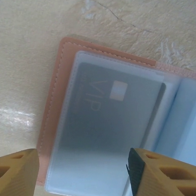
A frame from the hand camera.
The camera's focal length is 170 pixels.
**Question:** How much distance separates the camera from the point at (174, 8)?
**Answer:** About 10 cm.

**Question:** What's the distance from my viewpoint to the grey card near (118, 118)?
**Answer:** Maybe 10 cm.

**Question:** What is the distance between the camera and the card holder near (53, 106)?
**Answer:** Looks like 11 cm.

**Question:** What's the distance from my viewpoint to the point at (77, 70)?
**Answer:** Its depth is about 10 cm.

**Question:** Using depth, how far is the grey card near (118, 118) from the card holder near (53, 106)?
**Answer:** ~4 cm

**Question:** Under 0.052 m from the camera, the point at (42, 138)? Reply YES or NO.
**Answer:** NO

